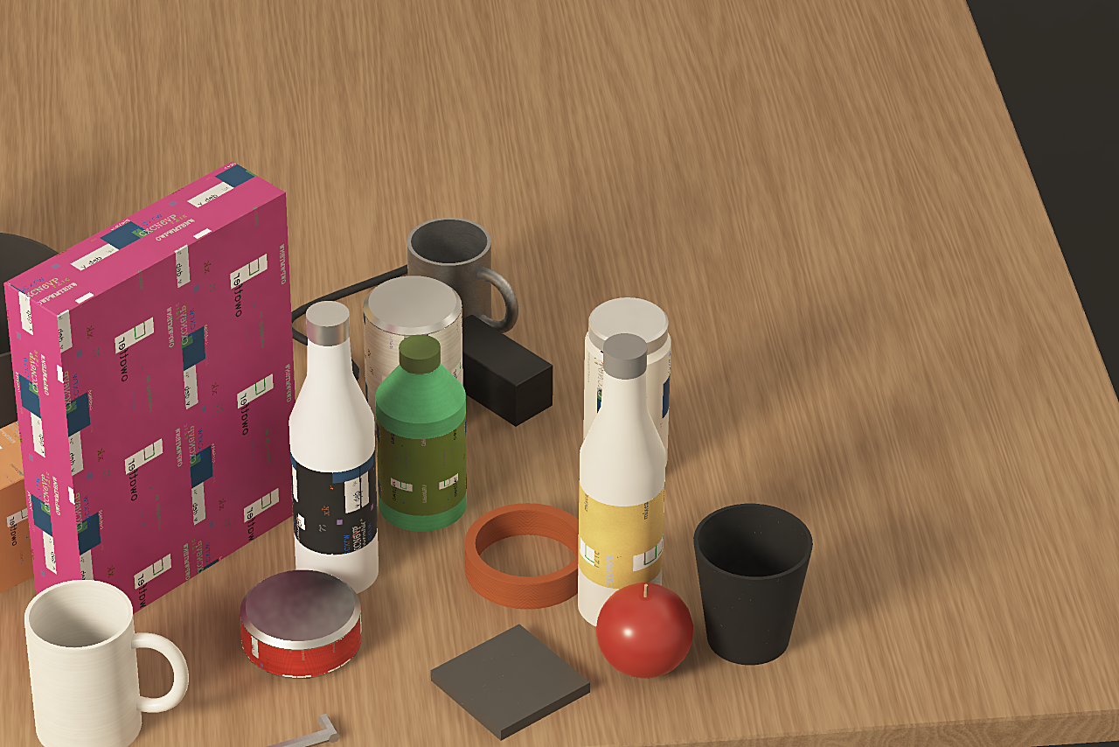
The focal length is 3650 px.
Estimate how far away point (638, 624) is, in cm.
252.4
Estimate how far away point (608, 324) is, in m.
2.67
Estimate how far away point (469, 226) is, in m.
2.87
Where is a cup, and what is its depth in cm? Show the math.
Position in the image: (751, 579)
Endpoints: (723, 658), (762, 505)
Size in pixels = √((762 − 723)² + (658 − 505)²) = 158 px
True size ≈ 11.1 cm
Depth = focal length × true size ÷ size in pixels = 3650 × 11.1 ÷ 158 = 256.4 cm
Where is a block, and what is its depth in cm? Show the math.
Position in the image: (503, 373)
Endpoints: (462, 350), (550, 405)
Size in pixels = √((550 − 462)² + (405 − 350)²) = 104 px
True size ≈ 7.9 cm
Depth = focal length × true size ÷ size in pixels = 3650 × 7.9 ÷ 104 = 277.3 cm
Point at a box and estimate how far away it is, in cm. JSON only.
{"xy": [157, 388], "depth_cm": 252.5}
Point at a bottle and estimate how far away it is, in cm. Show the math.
Position in the image: (333, 457)
Endpoints: (291, 449), (374, 446)
Size in pixels = √((374 − 291)² + (449 − 446)²) = 83 px
True size ≈ 5.9 cm
Depth = focal length × true size ÷ size in pixels = 3650 × 5.9 ÷ 83 = 259.5 cm
